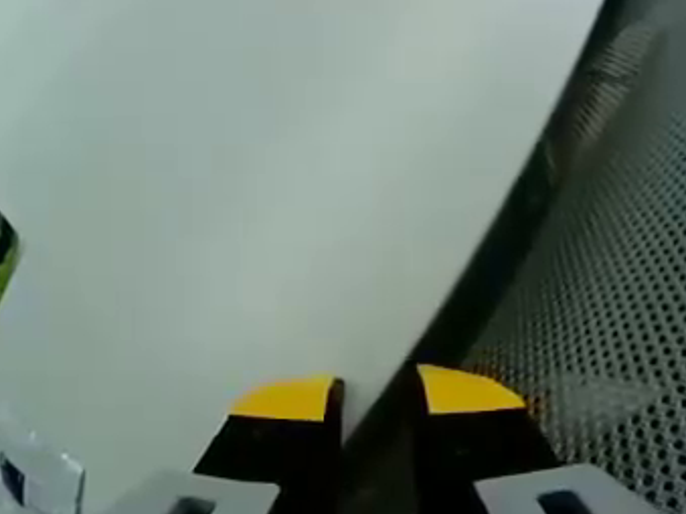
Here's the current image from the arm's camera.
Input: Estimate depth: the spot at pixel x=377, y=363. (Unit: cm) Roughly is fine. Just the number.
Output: 13
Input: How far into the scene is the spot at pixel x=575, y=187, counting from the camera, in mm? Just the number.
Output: 145
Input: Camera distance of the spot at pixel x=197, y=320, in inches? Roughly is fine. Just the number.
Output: 6
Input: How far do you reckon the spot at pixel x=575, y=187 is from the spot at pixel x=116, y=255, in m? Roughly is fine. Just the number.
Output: 0.18
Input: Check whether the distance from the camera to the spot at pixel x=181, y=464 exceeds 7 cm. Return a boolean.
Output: true
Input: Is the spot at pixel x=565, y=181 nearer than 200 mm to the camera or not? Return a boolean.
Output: true
